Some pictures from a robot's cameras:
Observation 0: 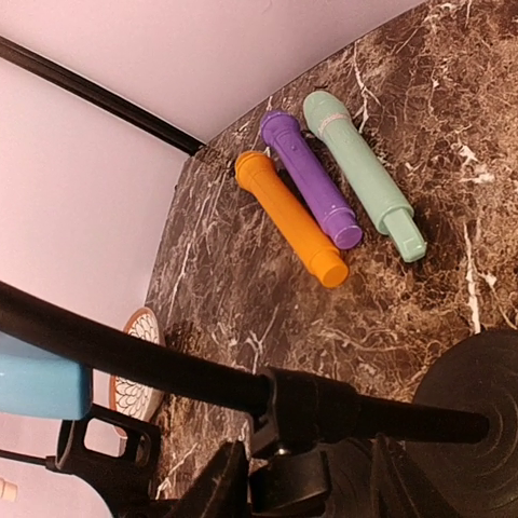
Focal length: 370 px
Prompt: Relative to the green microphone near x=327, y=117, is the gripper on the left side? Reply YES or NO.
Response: YES

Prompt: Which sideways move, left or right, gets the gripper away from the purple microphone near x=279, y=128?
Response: right

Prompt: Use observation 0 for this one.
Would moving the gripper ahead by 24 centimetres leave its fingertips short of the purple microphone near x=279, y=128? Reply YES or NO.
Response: YES

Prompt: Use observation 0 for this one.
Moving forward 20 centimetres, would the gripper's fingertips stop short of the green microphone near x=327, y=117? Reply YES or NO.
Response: YES

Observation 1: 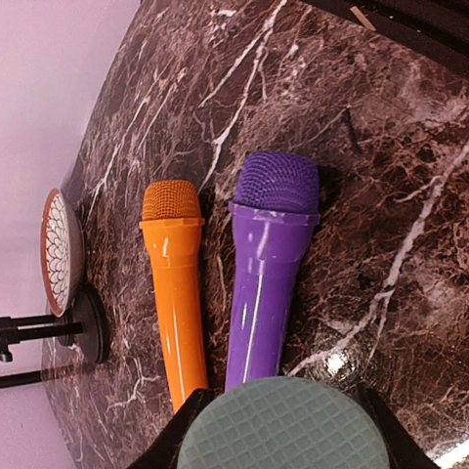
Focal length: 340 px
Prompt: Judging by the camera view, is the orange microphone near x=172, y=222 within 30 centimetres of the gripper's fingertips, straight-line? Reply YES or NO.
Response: YES

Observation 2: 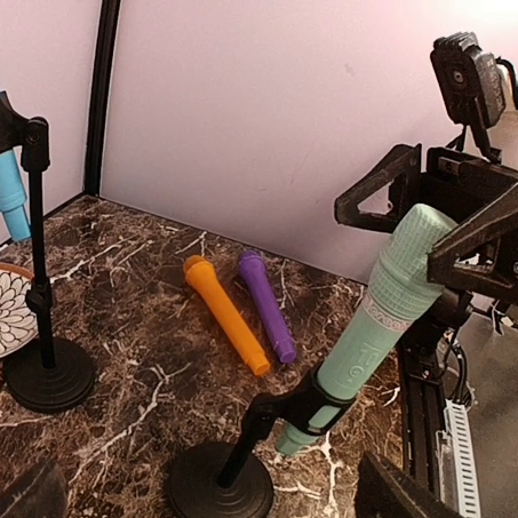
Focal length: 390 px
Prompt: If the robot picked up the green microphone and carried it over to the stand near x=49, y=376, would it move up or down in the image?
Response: down

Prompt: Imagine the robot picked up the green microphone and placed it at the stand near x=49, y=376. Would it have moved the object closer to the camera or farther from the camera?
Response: farther

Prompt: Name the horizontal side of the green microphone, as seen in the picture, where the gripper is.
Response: left

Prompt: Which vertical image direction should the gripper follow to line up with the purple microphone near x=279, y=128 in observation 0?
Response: up

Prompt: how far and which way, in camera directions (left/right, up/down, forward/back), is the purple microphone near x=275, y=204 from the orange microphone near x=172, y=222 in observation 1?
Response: 7.2 centimetres right / 0.6 centimetres up / 6.1 centimetres back

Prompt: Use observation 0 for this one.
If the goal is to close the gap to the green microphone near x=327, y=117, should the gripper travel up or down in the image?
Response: up

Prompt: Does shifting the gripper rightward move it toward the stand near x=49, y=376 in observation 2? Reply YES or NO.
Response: NO

